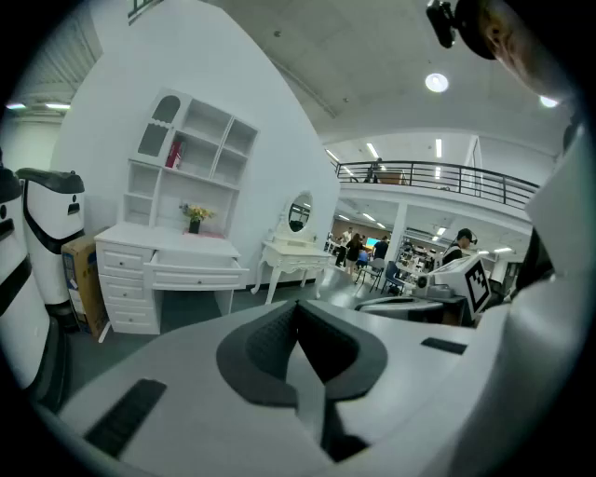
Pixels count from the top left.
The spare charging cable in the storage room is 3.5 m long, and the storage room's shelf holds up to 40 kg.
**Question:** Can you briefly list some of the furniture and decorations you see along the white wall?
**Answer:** Desk with shelves, flowers, vanity table, mirror

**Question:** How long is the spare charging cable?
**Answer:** 3.5 m

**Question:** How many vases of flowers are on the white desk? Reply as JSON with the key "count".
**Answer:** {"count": 1}

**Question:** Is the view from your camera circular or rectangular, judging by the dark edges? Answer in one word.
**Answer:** Circular

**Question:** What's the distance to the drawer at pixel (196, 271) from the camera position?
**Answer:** 0.66 m

